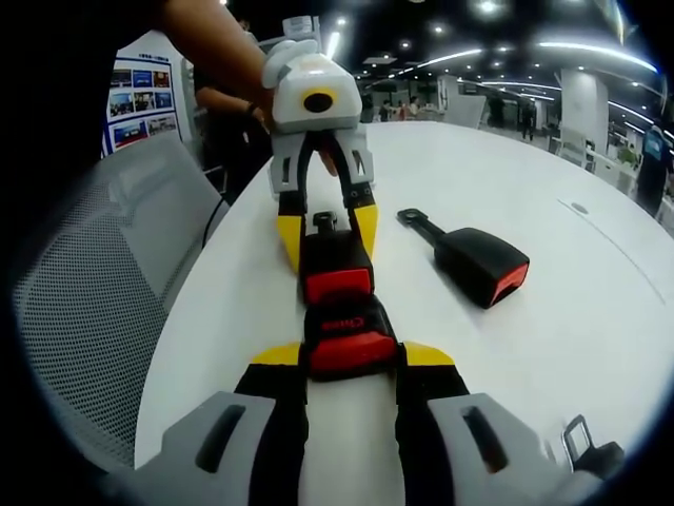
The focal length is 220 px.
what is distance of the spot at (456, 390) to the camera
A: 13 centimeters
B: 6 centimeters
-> B
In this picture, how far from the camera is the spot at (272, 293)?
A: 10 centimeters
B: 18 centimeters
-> B
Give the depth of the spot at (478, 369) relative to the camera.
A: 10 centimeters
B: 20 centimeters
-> A
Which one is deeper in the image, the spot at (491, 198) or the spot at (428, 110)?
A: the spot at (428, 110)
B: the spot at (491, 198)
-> A
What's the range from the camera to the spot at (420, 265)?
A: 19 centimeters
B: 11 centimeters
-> A
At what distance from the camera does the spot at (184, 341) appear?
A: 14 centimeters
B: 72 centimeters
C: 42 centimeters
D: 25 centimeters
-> A
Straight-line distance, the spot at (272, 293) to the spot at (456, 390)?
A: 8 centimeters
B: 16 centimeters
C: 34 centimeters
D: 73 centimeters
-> B
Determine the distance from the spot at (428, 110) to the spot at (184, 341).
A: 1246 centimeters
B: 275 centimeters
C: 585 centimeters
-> C
